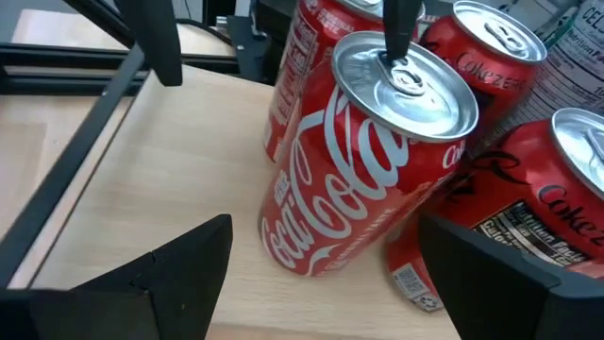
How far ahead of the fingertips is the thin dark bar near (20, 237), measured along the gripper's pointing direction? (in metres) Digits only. 0.011
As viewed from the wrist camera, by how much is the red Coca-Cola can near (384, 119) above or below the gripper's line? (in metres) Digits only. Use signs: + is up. 0.039
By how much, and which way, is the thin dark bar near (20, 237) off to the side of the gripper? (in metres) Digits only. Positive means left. 0.125
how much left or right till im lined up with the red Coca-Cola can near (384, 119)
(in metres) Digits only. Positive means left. -0.014
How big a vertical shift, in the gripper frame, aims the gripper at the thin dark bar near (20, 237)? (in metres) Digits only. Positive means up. -0.013
